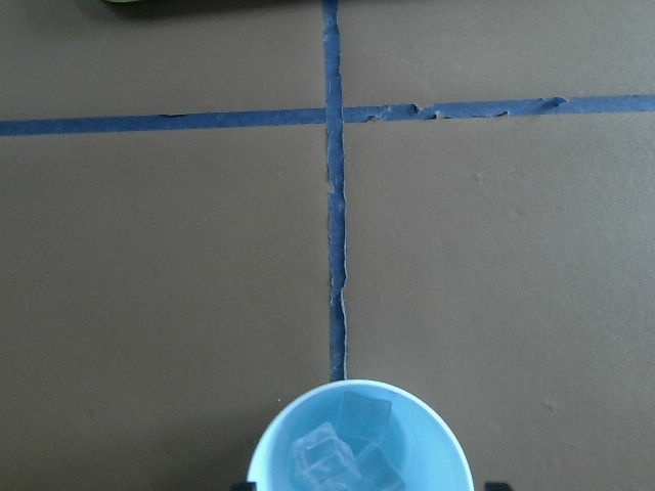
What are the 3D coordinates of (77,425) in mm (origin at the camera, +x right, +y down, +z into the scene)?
(-133, 96, 249)

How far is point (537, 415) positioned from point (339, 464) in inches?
4.07

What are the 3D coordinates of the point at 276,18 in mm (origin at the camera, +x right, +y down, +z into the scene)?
(-32, -138, 291)

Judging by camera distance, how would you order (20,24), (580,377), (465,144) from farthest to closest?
(20,24) > (465,144) > (580,377)

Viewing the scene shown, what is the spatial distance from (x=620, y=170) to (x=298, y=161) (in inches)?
7.09

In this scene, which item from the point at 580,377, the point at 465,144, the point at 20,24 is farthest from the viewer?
the point at 20,24

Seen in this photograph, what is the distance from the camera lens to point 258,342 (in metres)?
0.253

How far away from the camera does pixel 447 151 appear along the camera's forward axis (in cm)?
26.9

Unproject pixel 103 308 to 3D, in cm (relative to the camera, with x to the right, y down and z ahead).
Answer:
(-12.4, 3.6, 26.1)

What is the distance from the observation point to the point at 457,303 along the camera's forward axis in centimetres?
25.3

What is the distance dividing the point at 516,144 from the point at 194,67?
19.5 cm

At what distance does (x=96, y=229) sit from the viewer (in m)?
0.270

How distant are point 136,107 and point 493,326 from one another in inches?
9.45

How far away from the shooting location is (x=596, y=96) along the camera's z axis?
27.1cm

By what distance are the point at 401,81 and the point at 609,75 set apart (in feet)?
0.394

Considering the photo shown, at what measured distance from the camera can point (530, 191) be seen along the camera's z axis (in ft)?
0.861

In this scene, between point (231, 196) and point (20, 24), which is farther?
point (20, 24)

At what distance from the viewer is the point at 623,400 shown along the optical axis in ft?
0.785

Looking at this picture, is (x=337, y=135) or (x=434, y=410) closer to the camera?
(x=434, y=410)

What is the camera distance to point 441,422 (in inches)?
6.96

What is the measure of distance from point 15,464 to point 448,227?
26.2 cm

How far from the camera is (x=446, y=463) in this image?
18.3cm

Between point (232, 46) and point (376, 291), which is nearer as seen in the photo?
point (376, 291)
